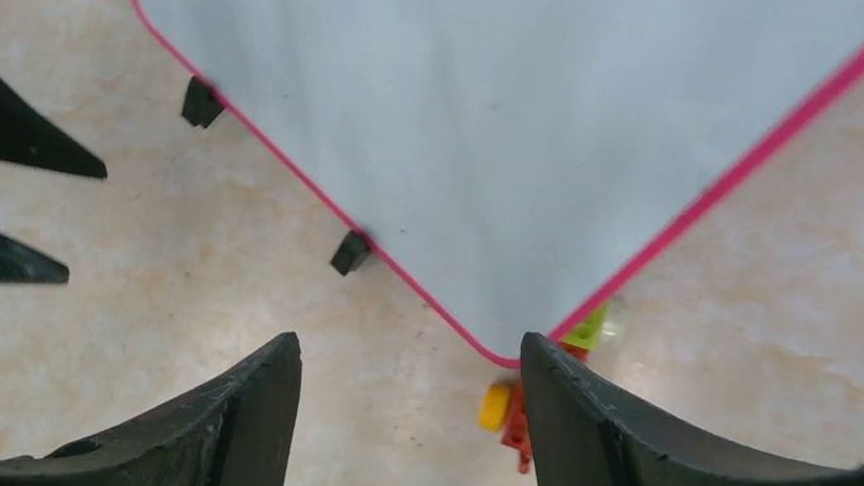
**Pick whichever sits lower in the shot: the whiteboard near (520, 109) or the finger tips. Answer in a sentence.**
In the shot, the finger tips appear lower than the whiteboard near (520, 109).

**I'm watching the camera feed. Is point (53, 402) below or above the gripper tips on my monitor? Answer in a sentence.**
In the picture, point (53, 402) is below the gripper tips.

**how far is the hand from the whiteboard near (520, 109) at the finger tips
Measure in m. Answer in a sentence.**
The whiteboard near (520, 109) lies roughly 0.114 meters from the fingertips.

